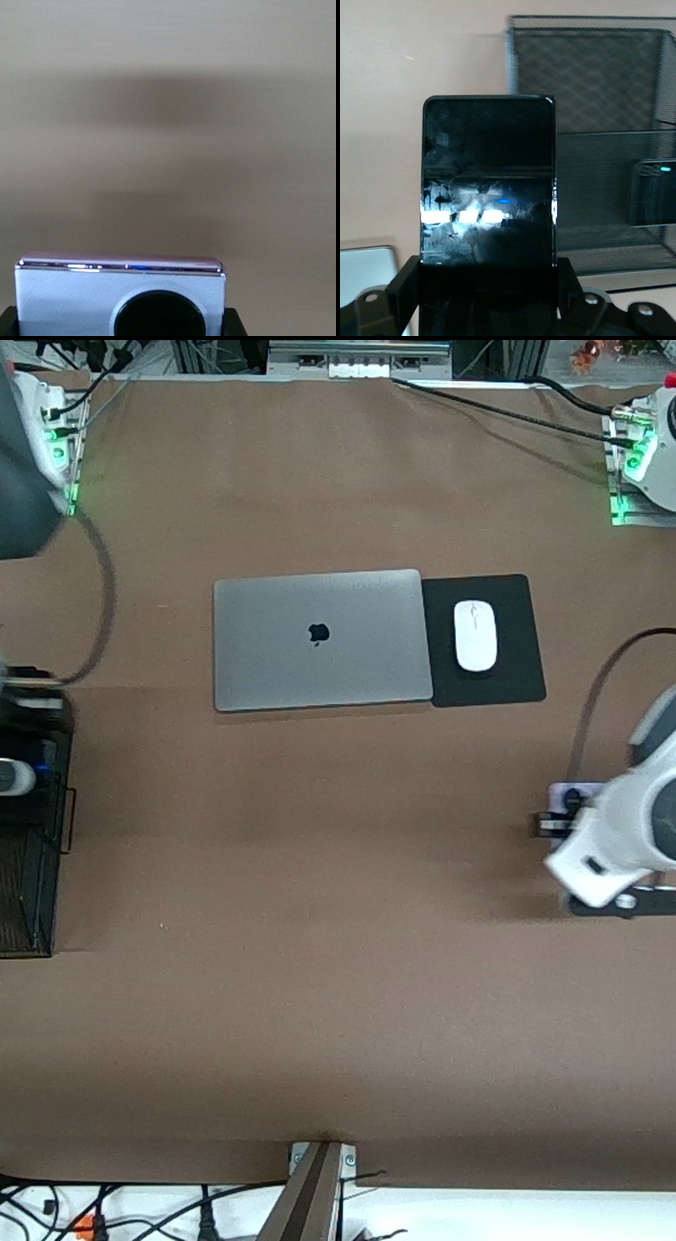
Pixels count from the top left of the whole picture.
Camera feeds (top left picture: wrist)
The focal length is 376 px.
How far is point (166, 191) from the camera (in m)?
0.243
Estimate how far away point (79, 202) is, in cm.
24.7
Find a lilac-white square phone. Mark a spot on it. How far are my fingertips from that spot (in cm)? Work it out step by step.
Where the fingertips would meet: pixel (121, 320), depth: about 16.4 cm
Lilac-white square phone: pixel (120, 315), depth: about 13.2 cm
Forward = object depth - fingertip depth = 13.2 - 16.4 = -3.2 cm
Right of the fingertips: about 0.2 cm
Down from the fingertips: about -1.4 cm
Total distance = sqrt(forward^2 + right^2 + down^2) = sqrt((-3.2)^2 + 0.2^2 + (-1.4)^2) = 3.5 cm
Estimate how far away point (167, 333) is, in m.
0.133
